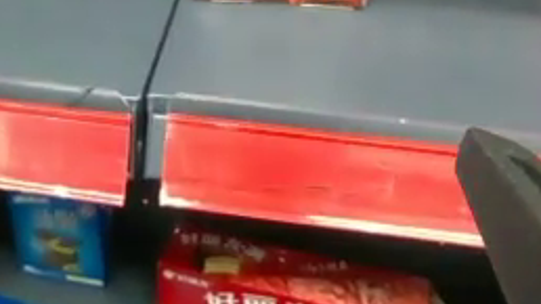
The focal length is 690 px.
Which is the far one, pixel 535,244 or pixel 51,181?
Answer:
pixel 51,181
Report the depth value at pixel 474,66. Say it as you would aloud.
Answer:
twelve inches
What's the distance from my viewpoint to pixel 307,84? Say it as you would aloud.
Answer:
twelve inches
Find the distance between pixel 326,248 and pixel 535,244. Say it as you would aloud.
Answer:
twenty-two inches
